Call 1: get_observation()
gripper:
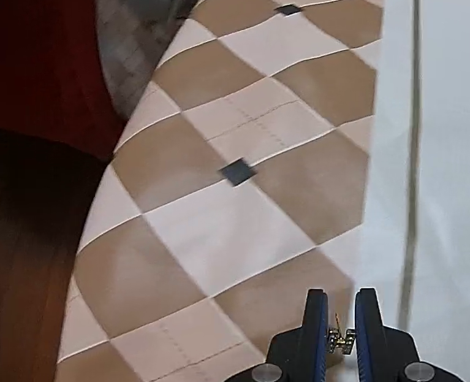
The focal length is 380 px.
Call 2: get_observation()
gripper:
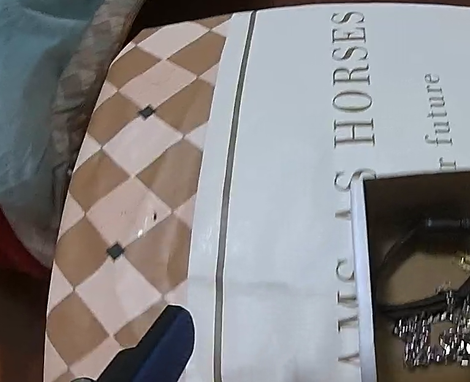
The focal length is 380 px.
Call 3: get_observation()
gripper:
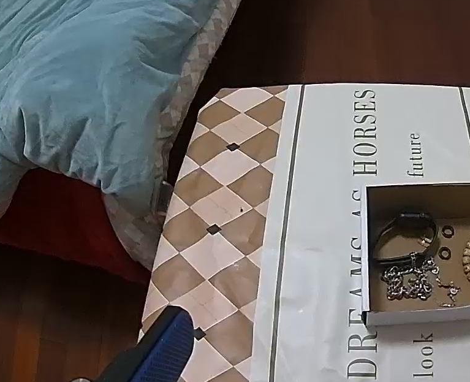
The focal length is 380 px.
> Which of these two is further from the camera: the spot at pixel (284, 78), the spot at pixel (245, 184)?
the spot at pixel (284, 78)
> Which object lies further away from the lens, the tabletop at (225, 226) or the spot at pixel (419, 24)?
the spot at pixel (419, 24)
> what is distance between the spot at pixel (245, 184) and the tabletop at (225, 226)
59 mm
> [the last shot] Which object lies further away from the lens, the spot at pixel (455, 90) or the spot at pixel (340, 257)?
the spot at pixel (455, 90)
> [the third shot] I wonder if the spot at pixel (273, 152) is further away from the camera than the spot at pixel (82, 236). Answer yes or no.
no
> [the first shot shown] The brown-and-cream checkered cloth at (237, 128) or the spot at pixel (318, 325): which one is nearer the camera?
the spot at pixel (318, 325)
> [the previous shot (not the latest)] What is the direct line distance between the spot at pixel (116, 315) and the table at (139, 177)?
104 mm
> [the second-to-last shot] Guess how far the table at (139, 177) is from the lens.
289 mm
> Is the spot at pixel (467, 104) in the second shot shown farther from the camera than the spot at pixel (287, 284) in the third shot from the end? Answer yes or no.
yes
